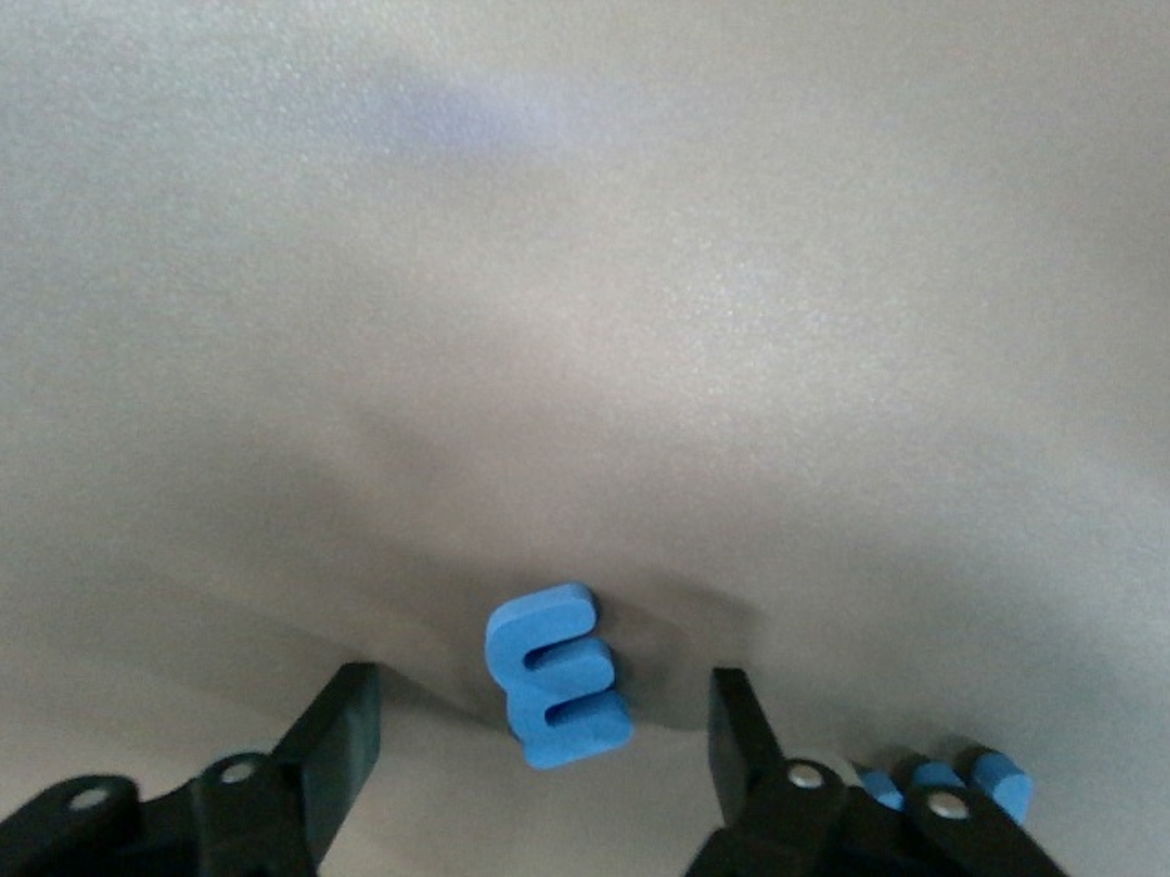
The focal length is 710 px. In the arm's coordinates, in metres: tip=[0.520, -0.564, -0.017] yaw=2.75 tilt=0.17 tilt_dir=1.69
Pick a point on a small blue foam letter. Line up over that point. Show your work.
Small blue foam letter: pixel (554, 671)
Spot straight below the gripper: (546, 714)
Gap right in the picture ≈ 0.002 m
Gap up in the picture ≈ 0.020 m
Picture right, in the arm's axes = (cos(yaw), sin(yaw)) = (cos(2.75), sin(2.75)) = (-0.924, 0.382)
Picture up, in the arm's axes = (-sin(yaw), cos(yaw)) = (-0.382, -0.924)
Move = gap right * picture right + gap up * picture up = 0.002 * (-0.924, 0.382) + 0.020 * (-0.382, -0.924) = (-0.009, -0.018) m
Target = tip + move = (0.520, -0.564) + (-0.009, -0.018) = (0.511, -0.582) m
Distance to move = sqrt((-0.009)^2 + (-0.018)^2) = 0.02012 m
Lined up before moving (within 0.02 m)? 0.02012 >= 0.02, so no
